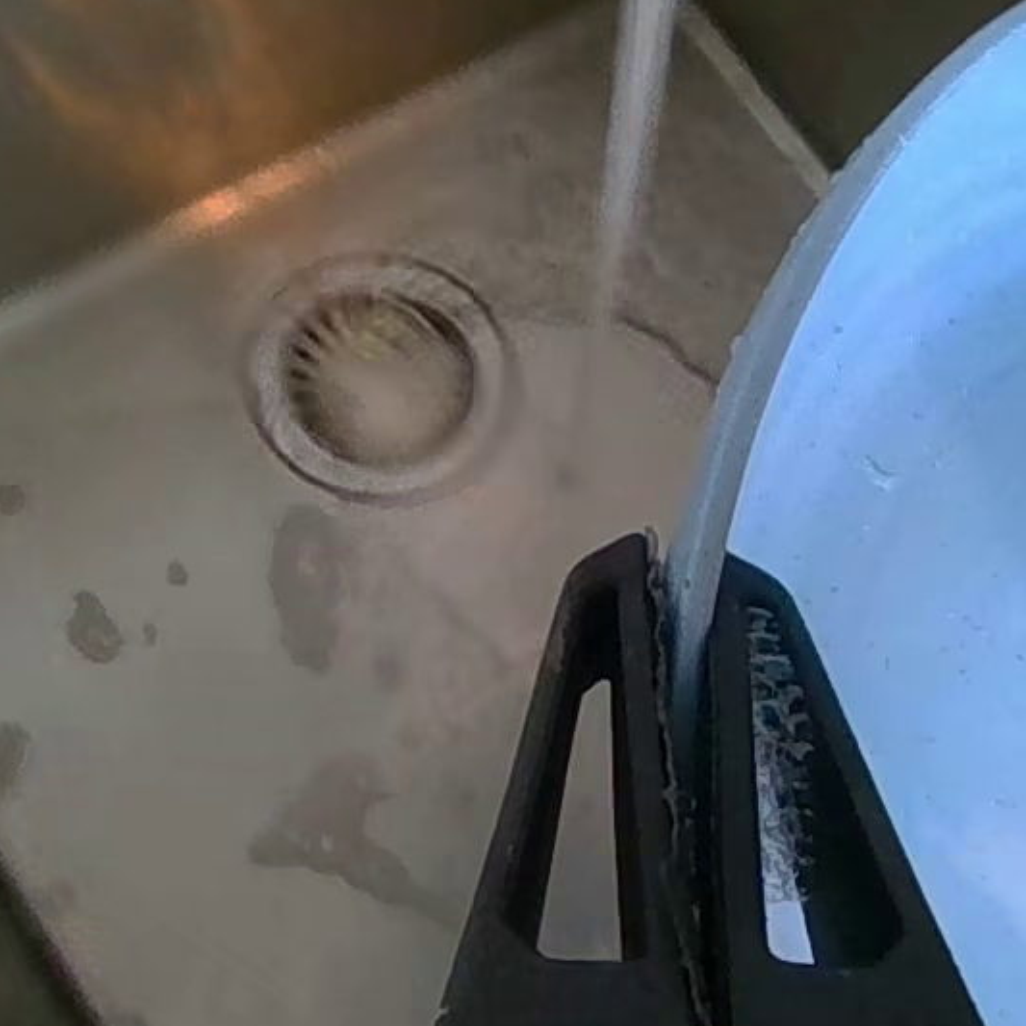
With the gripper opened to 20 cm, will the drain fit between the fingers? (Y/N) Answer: Y
